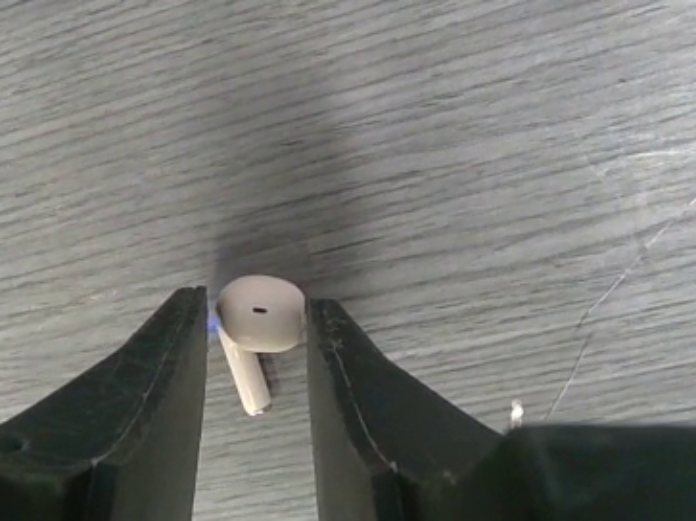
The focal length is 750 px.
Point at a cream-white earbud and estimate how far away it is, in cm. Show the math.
Pixel: (259, 311)
Endpoints: (223, 345), (296, 345)
Apparent span = 296 - 223 = 73 px
Real span ≈ 1.6 cm
Distance = focal length * real span / apparent span = 750 * 1.6 / 73 = 16.4 cm
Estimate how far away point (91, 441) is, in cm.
7.8
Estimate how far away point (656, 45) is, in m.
0.133
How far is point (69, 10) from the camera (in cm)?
14.8
